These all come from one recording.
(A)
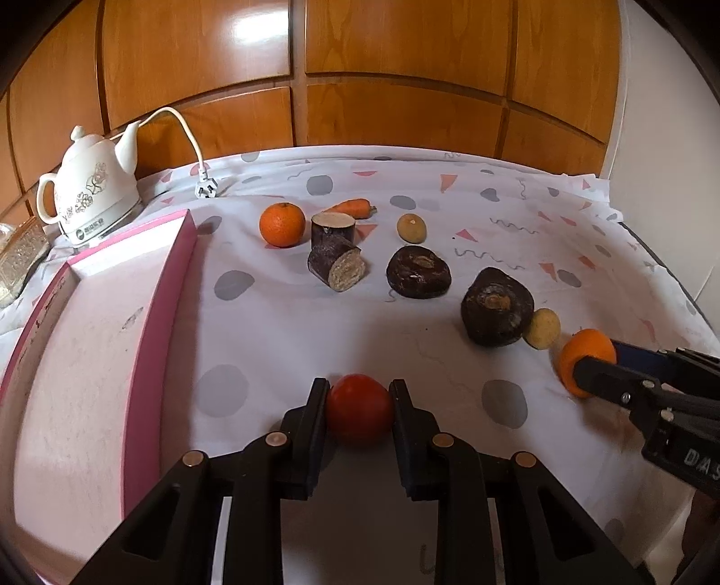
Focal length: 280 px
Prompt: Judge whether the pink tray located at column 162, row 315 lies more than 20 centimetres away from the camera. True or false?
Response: False.

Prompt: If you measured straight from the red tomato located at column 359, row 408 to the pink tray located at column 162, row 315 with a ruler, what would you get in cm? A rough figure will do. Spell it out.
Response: Thirteen centimetres.

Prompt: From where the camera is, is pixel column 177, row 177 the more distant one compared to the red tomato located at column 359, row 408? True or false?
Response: True.

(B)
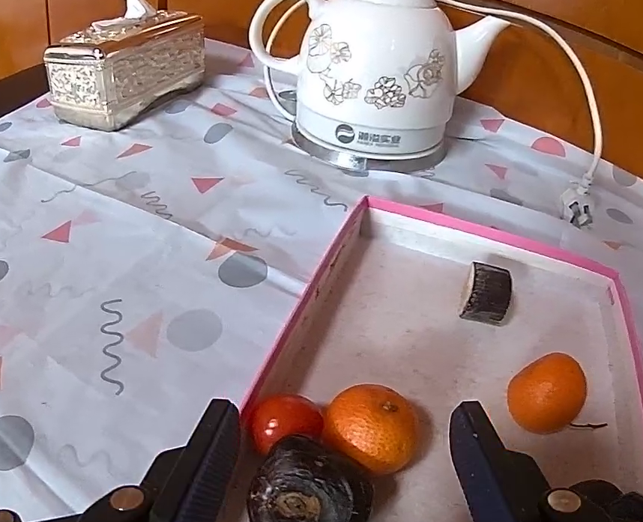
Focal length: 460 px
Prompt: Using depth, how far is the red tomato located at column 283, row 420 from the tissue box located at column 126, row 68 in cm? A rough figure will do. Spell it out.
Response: Forty-one centimetres.

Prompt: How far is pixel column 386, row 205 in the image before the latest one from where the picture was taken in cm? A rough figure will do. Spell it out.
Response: Thirty centimetres.

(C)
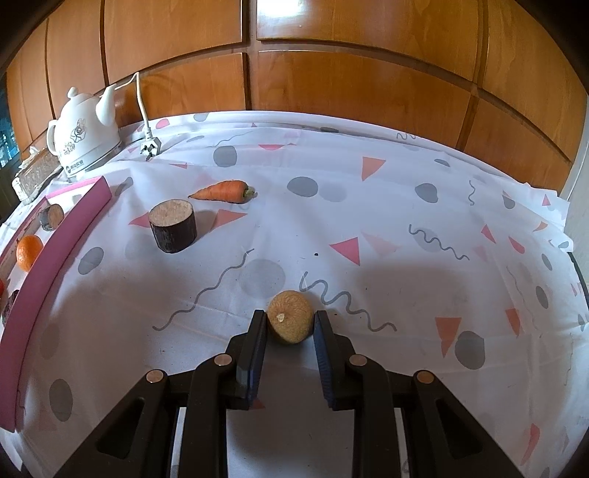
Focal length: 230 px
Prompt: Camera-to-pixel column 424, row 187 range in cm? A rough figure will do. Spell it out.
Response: Twenty-one centimetres.

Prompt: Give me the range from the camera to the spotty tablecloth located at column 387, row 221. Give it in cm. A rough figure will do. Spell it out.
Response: Nineteen centimetres.

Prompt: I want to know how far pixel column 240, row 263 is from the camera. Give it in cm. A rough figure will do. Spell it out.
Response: Fifteen centimetres.

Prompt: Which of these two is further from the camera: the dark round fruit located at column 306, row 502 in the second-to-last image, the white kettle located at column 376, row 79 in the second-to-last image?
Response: The white kettle.

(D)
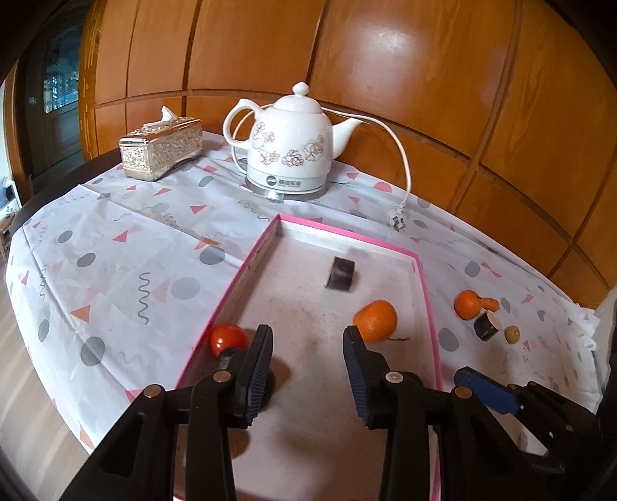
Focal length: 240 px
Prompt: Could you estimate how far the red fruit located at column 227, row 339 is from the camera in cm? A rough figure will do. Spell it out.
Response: Sixteen centimetres.

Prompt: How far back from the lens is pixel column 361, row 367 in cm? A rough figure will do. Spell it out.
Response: Eight centimetres.

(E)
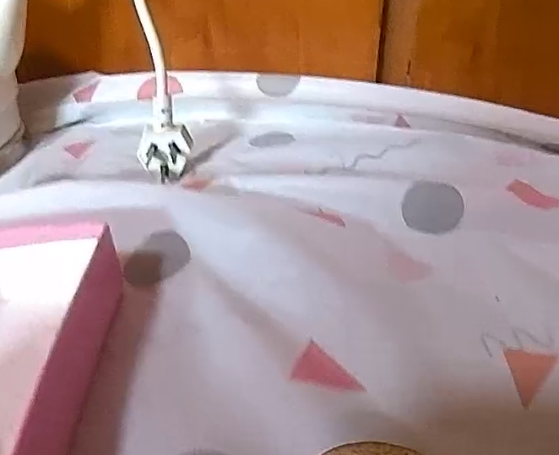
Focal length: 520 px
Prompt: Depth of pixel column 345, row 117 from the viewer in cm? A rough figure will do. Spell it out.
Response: Thirty-seven centimetres.

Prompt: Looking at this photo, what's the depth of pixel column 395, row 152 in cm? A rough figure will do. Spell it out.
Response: Thirty-three centimetres.

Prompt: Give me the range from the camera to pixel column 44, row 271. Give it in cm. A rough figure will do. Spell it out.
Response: Twenty-one centimetres.

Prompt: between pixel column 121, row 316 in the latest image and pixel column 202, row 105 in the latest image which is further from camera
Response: Pixel column 202, row 105 in the latest image.

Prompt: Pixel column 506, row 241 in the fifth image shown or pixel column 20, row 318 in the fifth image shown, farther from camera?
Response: Pixel column 506, row 241 in the fifth image shown.

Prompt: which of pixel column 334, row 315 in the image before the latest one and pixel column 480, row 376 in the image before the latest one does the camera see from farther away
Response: Pixel column 334, row 315 in the image before the latest one.

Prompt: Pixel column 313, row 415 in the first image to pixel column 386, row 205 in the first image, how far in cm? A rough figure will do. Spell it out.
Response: Twenty-six centimetres.

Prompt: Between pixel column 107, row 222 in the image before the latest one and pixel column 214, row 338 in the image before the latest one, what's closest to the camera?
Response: Pixel column 214, row 338 in the image before the latest one.

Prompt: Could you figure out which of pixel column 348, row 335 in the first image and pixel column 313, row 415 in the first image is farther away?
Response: Pixel column 348, row 335 in the first image.

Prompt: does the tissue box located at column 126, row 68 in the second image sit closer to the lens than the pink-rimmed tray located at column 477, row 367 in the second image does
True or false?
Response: False.

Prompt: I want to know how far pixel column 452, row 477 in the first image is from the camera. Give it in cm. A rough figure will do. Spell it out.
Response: Six centimetres.

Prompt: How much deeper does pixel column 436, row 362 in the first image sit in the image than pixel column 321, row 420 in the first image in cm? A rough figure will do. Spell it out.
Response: Five centimetres.

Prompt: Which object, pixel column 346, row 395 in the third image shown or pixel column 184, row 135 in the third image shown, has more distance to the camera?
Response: Pixel column 184, row 135 in the third image shown.

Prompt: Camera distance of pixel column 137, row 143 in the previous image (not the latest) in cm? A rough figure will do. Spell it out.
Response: Thirty-two centimetres.

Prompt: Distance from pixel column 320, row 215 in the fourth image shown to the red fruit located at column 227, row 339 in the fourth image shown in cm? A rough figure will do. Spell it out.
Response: Twenty-four centimetres.

